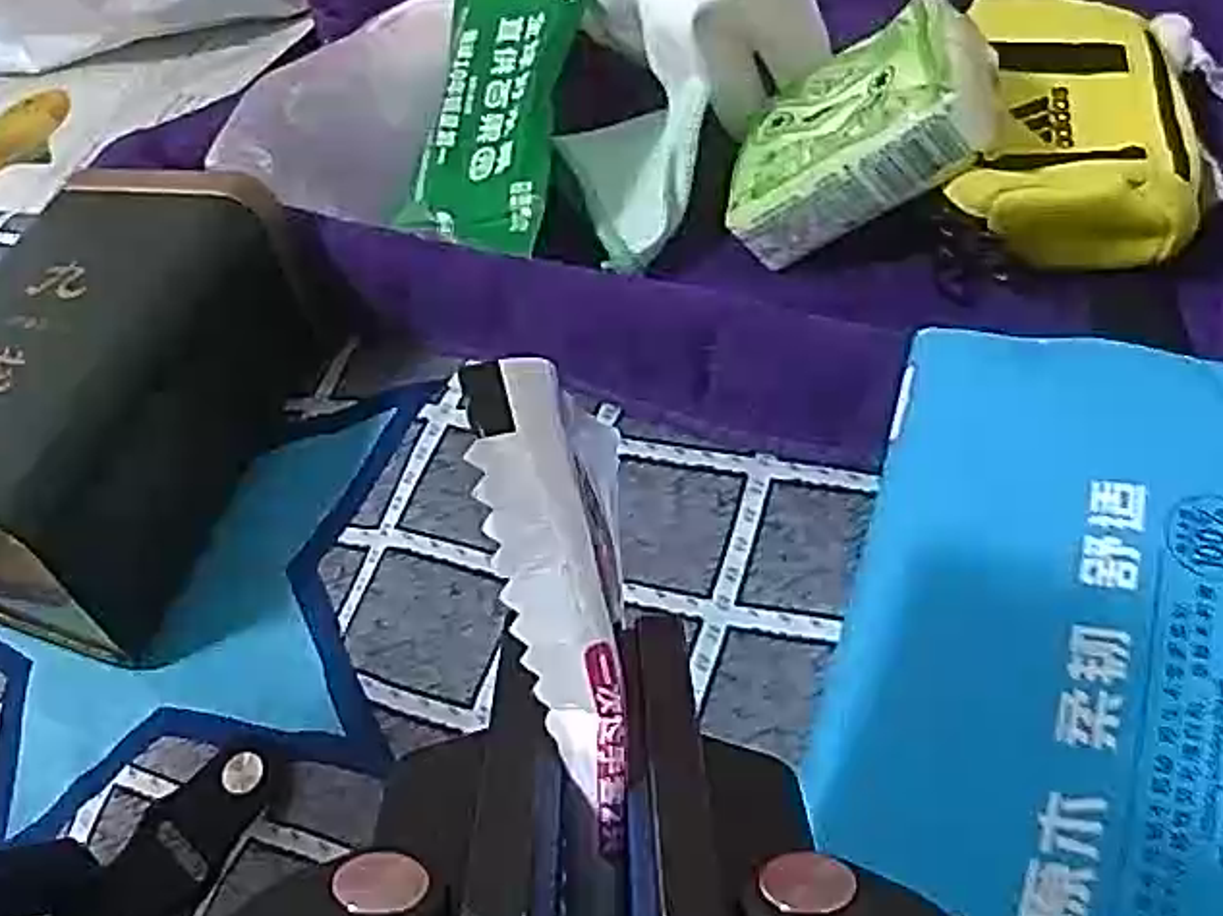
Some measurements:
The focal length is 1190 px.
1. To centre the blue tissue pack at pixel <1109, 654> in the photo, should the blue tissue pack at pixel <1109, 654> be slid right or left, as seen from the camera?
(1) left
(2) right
(1)
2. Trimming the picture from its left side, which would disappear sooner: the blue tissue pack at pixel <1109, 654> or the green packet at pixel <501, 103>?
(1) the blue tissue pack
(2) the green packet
(2)
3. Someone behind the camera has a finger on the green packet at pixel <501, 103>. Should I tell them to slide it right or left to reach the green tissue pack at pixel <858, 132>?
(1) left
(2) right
(2)
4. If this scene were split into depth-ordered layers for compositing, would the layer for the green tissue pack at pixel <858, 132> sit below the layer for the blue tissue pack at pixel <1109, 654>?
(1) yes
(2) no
(1)
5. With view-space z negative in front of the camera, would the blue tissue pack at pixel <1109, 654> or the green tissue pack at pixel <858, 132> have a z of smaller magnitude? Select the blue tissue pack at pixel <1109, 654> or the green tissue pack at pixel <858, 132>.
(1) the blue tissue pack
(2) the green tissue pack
(1)
